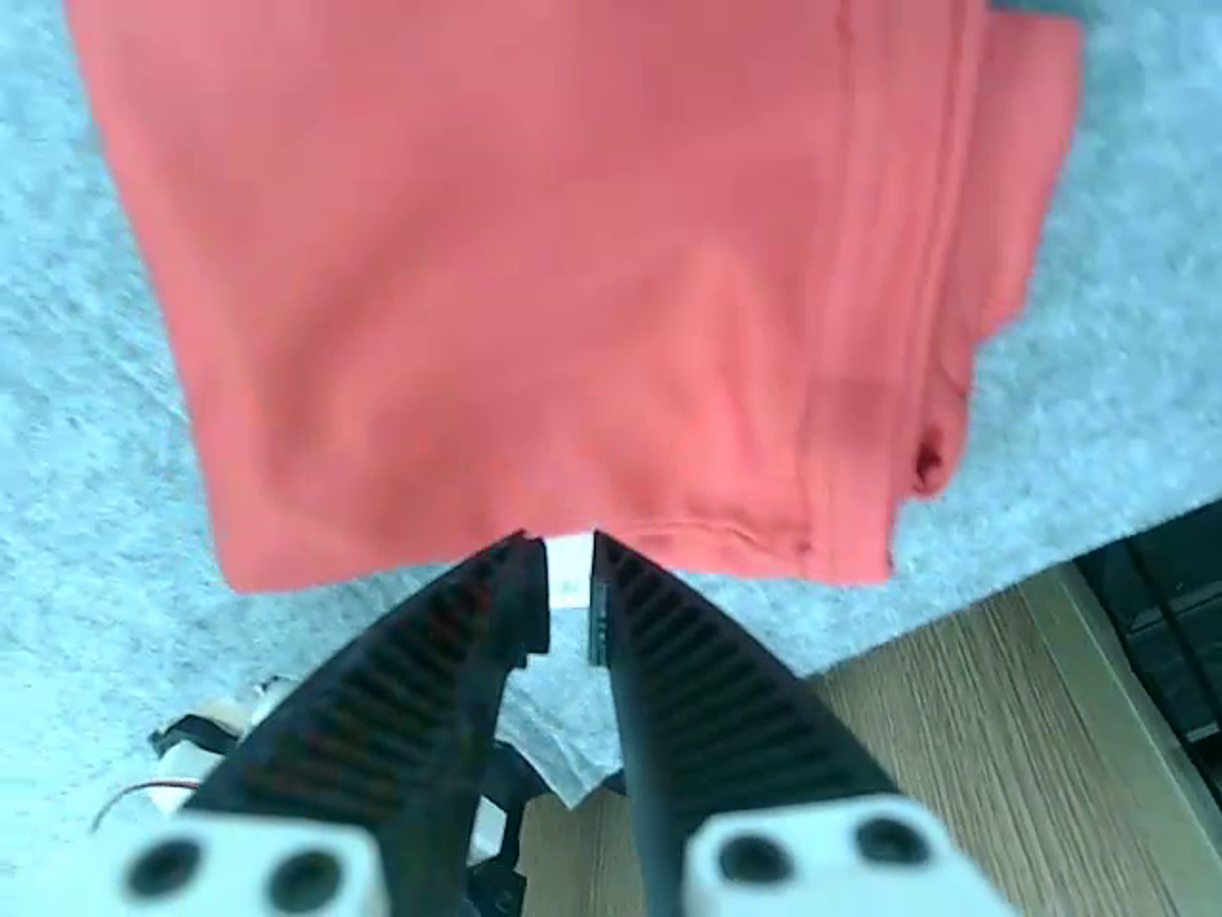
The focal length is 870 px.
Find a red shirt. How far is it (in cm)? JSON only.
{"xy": [516, 268], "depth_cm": 17.1}
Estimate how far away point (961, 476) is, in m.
0.19
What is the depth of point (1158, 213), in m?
0.16
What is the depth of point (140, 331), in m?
0.20
